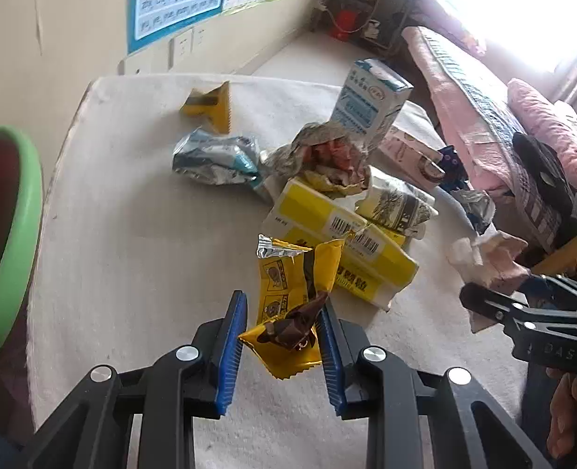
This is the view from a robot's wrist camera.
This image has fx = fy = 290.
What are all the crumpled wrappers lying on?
A pale tabletop
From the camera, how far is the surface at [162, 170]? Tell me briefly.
That's 22.8 cm.
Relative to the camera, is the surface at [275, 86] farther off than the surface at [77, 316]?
yes
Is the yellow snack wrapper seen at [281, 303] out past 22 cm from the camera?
no
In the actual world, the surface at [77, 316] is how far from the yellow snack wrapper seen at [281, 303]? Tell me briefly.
approx 14.3 cm
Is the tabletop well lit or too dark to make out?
It's well lit, and the tabletop is easy to make out.
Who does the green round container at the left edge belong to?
I can't tell who owns it from the photo.
